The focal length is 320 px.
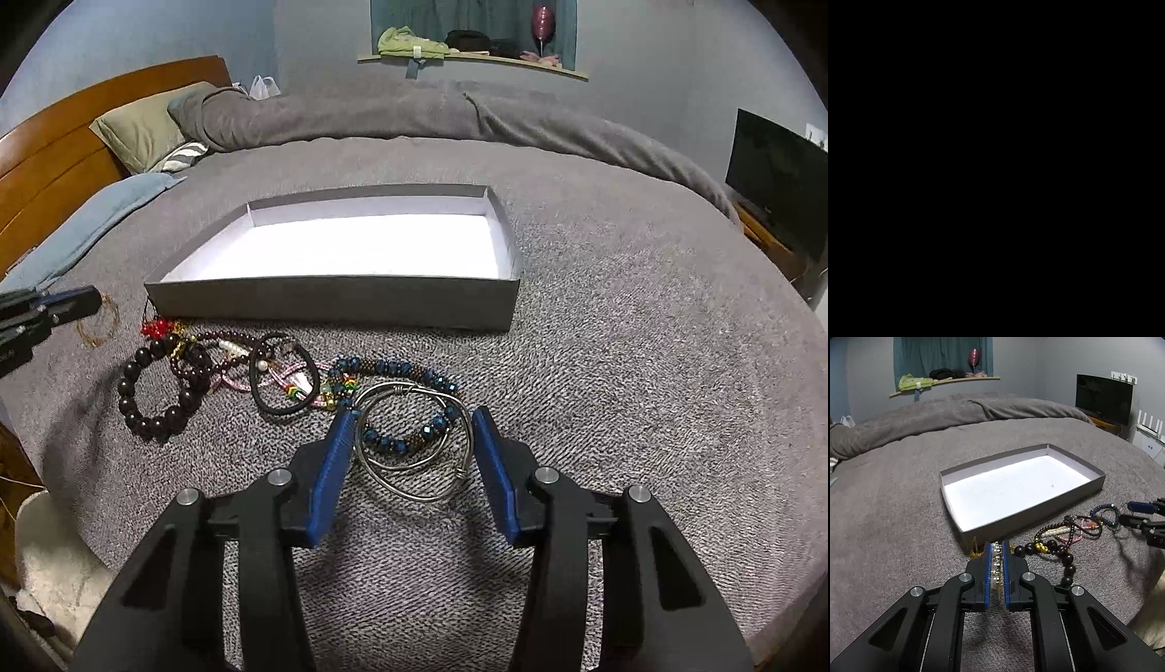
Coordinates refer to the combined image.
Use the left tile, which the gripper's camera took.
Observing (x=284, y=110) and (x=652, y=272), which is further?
(x=284, y=110)

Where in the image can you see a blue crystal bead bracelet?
(399, 409)

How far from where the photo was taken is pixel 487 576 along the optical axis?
0.10 m

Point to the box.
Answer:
(331, 302)

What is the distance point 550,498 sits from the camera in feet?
0.21

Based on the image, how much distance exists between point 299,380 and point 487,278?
114 mm

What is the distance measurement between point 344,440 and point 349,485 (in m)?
0.05

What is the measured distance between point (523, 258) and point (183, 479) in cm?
28.9

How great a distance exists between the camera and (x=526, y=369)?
0.541 feet

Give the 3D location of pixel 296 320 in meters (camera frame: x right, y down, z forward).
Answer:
(-0.077, -0.011, 0.201)

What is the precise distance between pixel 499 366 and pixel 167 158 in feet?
4.14

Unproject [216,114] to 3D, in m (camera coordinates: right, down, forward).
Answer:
(-0.710, -0.801, 0.776)

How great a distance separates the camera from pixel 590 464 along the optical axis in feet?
0.43

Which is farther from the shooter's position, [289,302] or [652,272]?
[652,272]

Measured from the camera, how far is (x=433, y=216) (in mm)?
323

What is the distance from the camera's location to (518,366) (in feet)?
0.55

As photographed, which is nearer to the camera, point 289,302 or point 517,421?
point 517,421

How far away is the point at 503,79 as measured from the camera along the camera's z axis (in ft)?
5.26

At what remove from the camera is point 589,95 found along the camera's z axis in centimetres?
151.4
